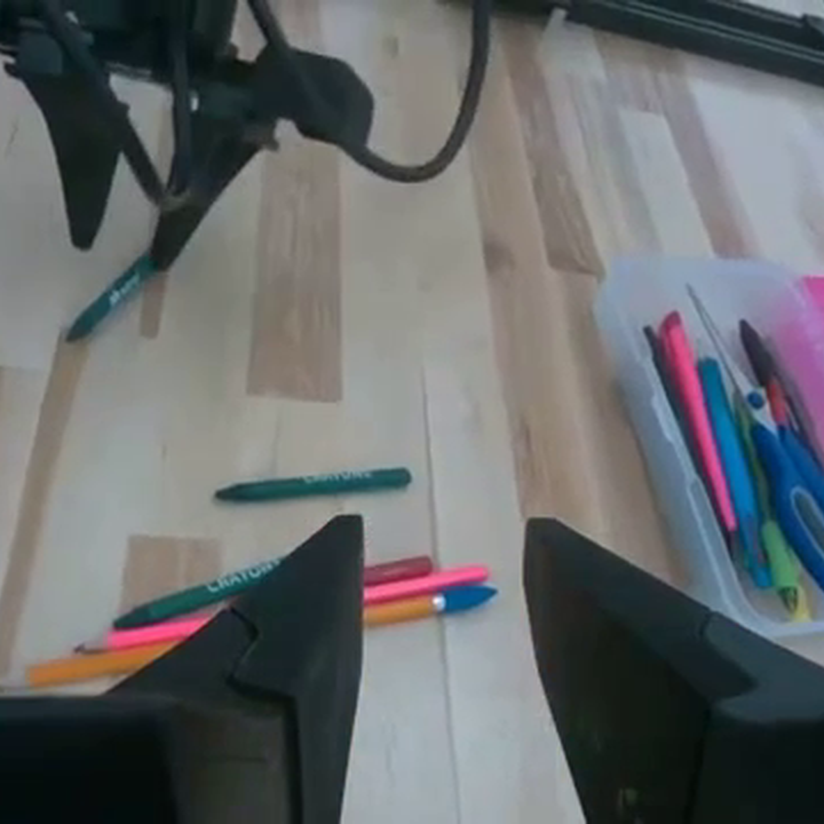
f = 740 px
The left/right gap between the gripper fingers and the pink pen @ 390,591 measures 0.005 meters left.
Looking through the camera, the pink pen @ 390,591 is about 0.314 meters away.
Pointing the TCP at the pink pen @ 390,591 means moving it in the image down.
